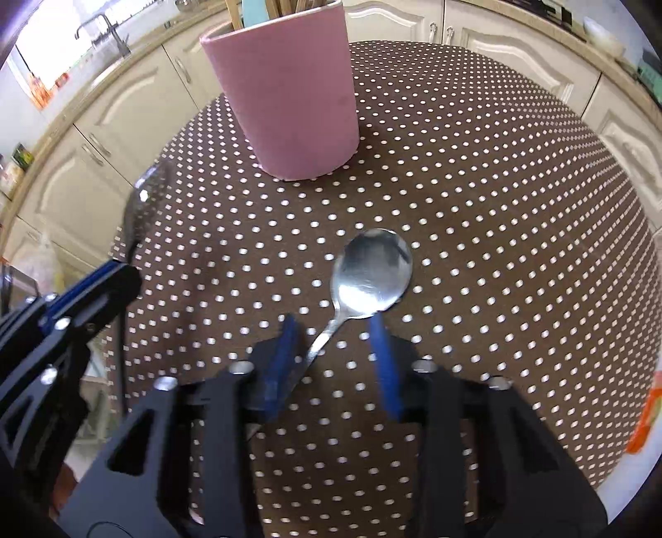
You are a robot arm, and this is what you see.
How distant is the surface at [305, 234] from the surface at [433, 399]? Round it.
12cm.
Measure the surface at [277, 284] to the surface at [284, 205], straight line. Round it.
6cm.
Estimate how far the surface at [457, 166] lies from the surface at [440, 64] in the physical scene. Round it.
18cm.
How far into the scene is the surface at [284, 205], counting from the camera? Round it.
17cm.
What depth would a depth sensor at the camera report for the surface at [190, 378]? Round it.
13cm.
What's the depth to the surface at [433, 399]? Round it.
6cm.
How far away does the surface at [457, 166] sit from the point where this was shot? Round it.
16cm.
